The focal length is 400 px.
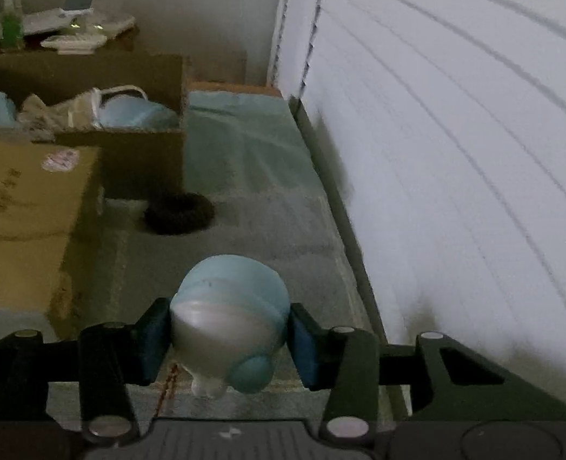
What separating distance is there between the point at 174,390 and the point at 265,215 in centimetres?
14.2

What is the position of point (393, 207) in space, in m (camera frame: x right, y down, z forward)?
(0.072, -0.014, 0.254)

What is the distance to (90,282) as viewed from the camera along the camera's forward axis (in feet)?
0.708

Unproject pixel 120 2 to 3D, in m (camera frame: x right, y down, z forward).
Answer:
(-0.370, -0.541, 0.790)

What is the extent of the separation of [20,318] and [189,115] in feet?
0.937

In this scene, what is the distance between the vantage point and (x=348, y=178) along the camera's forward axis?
0.332m

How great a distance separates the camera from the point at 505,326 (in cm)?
14.7

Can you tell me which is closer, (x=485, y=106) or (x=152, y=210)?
(x=485, y=106)

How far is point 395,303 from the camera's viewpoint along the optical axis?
9.53 inches

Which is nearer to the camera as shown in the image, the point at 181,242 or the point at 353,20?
the point at 181,242

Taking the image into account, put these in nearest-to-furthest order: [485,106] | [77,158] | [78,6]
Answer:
[485,106] < [77,158] < [78,6]

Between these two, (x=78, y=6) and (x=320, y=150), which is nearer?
(x=320, y=150)

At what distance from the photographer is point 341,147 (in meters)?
0.351

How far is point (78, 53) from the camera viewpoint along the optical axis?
316 mm

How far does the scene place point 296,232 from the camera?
280mm

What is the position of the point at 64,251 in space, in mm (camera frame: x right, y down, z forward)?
(-100, 11, 167)

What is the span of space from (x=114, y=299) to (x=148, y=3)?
853mm

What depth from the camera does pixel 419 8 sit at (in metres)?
0.212

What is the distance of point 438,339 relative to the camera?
9.5 centimetres

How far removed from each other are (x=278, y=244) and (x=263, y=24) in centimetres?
78.5

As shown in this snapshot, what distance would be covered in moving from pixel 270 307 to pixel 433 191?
12.7 centimetres

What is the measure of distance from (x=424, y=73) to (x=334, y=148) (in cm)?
15.7

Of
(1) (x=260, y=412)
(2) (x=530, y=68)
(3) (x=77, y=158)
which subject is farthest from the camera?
(3) (x=77, y=158)
